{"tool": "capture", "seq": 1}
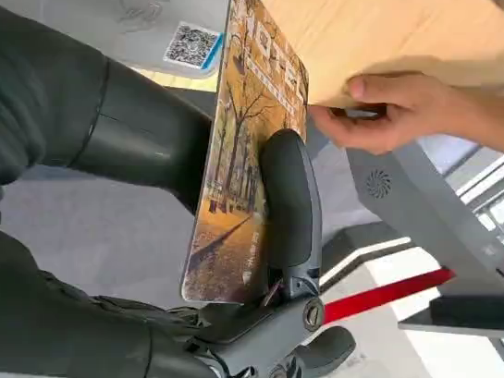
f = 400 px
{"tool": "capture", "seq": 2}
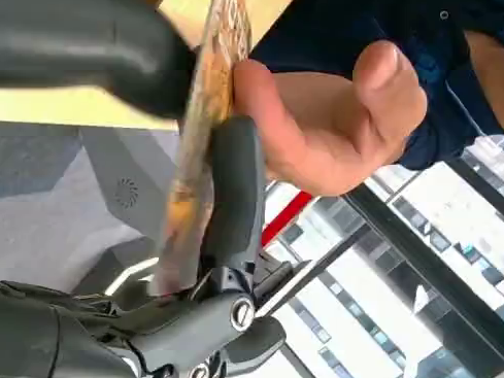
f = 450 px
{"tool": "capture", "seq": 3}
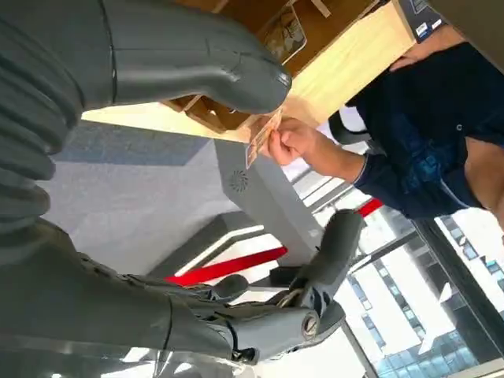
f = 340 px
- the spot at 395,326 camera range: 11.3 feet
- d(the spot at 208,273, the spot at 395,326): 10.2 feet
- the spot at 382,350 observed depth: 11.5 feet
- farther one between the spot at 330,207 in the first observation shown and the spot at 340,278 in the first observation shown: the spot at 340,278 in the first observation shown
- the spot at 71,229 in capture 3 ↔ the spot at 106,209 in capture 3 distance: 0.8 feet
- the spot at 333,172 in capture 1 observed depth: 6.8 feet
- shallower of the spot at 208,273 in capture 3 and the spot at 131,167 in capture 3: the spot at 208,273 in capture 3
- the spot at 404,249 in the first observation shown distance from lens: 10.1 feet
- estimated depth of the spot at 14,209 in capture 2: 6.1 feet
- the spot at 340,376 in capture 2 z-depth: 12.3 feet
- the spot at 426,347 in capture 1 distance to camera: 8.9 feet
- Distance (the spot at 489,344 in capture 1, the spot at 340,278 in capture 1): 4.5 feet
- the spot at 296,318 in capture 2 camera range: 12.6 feet
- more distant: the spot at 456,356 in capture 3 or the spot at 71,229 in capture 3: the spot at 456,356 in capture 3
